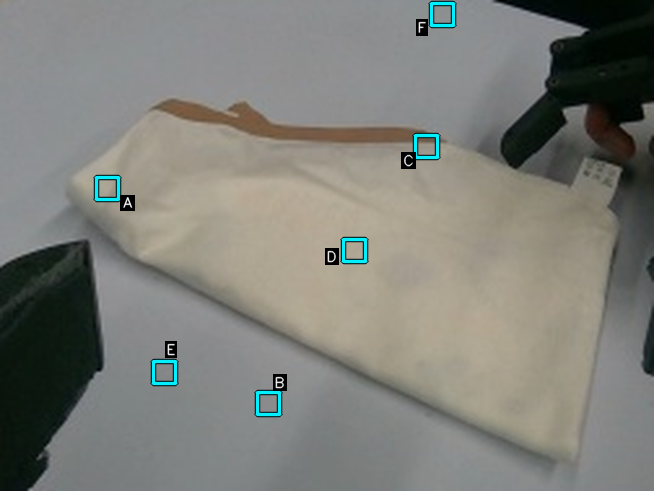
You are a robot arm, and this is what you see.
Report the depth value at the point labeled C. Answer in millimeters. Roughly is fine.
307
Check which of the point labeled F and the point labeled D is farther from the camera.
point labeled F
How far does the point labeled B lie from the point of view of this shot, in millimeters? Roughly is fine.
214
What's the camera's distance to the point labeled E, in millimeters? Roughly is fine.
217
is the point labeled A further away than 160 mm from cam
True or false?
true
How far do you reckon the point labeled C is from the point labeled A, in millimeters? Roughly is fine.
165
